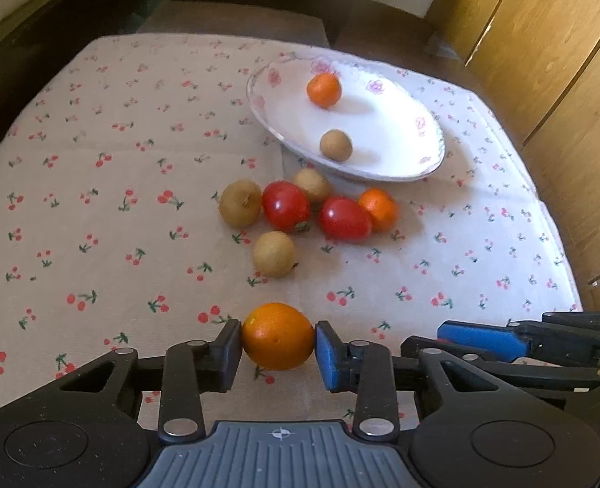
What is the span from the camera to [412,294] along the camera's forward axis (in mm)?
224

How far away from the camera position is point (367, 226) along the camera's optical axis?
0.712 feet

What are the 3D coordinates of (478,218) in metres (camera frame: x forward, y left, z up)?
(0.286, -0.170, 0.025)

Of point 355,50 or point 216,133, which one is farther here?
point 355,50

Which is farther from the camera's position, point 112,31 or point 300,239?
point 112,31

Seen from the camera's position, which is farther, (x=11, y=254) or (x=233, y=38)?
(x=233, y=38)

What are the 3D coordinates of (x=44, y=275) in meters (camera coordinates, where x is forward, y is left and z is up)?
(0.160, 0.155, -0.018)

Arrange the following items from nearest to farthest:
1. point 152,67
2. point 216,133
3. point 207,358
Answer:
1. point 207,358
2. point 216,133
3. point 152,67

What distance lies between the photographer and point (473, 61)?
0.889m

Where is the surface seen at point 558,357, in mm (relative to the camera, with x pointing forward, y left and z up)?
(127, -135, -57)

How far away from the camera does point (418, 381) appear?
0.303 ft

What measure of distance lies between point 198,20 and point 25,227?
382 millimetres

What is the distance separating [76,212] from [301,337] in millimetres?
168

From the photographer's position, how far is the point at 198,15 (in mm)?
397

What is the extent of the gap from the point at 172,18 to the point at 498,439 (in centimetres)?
54.4

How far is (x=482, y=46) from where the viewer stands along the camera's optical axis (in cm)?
82.8

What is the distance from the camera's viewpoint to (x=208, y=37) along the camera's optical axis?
1.151ft

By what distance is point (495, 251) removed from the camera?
0.270 metres

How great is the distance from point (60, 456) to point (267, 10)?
59.2 cm

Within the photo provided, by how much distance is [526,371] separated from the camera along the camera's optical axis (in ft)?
0.321

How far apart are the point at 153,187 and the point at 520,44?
1017 millimetres

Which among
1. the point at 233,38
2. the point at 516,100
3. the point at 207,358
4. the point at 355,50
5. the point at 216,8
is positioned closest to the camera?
the point at 207,358

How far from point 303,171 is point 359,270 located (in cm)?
7.7
